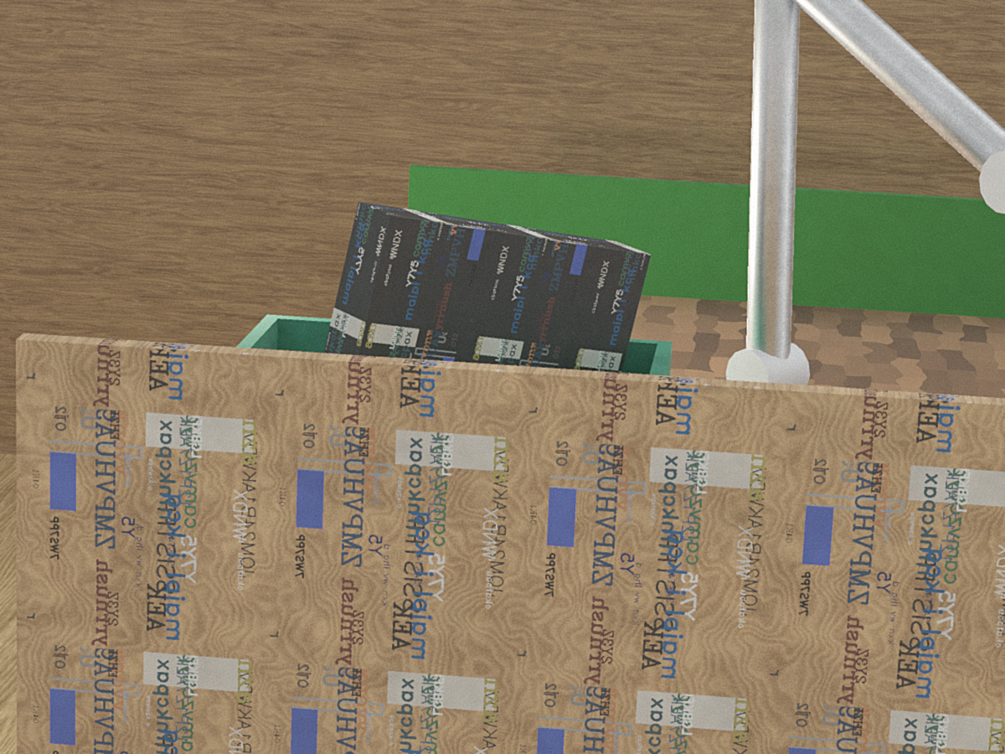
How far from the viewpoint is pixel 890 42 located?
249.1cm

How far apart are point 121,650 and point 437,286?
0.571m

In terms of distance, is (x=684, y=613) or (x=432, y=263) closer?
(x=684, y=613)

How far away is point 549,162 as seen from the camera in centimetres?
551.0

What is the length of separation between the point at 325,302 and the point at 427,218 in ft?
10.822

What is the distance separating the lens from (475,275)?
7.887 feet

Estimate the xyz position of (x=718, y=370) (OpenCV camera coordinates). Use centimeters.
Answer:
(27.8, -0.8, 342.1)

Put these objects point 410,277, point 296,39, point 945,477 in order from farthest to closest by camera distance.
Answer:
point 296,39
point 410,277
point 945,477

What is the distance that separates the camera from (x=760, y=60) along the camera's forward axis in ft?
8.461

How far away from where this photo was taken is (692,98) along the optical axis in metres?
5.434

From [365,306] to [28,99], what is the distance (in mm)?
3462

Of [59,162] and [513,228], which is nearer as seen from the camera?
[513,228]

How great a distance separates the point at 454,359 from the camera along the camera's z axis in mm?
2416

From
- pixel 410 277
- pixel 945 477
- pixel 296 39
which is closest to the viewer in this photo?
pixel 945 477

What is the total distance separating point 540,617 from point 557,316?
0.623 m

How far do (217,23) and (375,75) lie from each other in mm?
351

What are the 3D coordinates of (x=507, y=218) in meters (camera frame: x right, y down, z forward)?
(0.008, -0.229, 3.850)

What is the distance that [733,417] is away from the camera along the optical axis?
1.844 meters

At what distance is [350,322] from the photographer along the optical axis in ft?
7.763

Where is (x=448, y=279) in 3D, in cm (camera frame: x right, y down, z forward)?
(-4.8, -8.7, 238.8)

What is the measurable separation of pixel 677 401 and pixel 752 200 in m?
0.800

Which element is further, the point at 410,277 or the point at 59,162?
the point at 59,162

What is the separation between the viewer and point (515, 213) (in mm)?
3848
